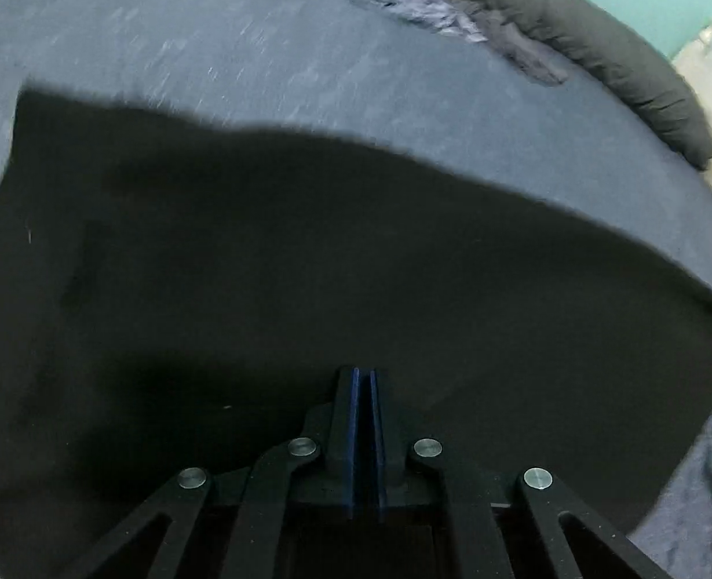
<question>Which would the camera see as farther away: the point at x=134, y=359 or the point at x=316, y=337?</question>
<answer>The point at x=316, y=337.</answer>
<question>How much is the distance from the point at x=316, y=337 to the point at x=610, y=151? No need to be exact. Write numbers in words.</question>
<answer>Fifty-seven centimetres.</answer>
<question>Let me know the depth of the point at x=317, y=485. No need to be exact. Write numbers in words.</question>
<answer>Seven centimetres.</answer>
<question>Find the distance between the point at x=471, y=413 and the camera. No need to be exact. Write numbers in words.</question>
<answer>Fourteen centimetres.</answer>
